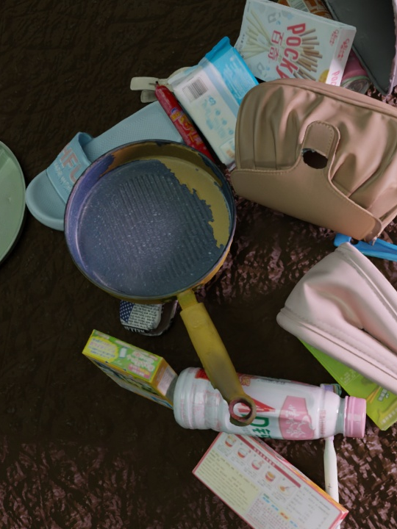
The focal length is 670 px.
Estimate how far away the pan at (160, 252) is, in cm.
73.3
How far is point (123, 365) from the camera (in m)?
0.742
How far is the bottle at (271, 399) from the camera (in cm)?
71.8
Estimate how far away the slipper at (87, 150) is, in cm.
86.7
